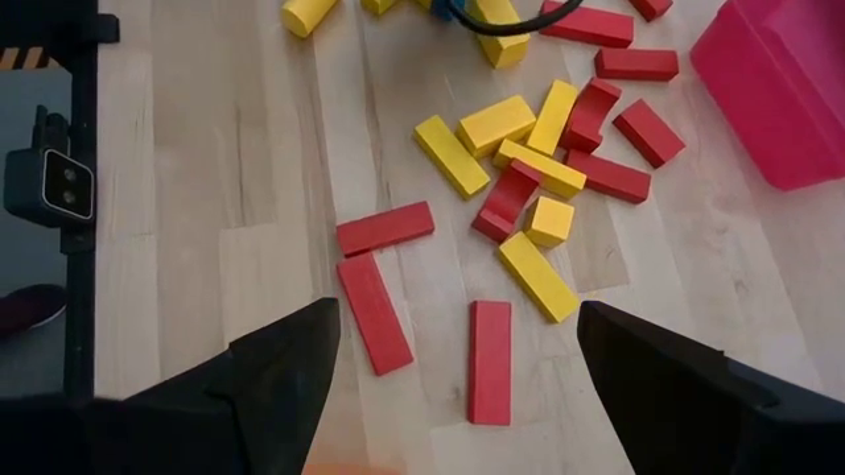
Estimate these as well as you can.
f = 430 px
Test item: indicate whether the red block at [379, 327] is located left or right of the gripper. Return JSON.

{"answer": "left"}

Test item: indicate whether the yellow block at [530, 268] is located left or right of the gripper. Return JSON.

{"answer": "right"}

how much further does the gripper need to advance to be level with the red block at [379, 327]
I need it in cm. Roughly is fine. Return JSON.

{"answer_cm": 18}

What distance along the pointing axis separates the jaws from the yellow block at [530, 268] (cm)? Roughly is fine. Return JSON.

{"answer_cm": 21}

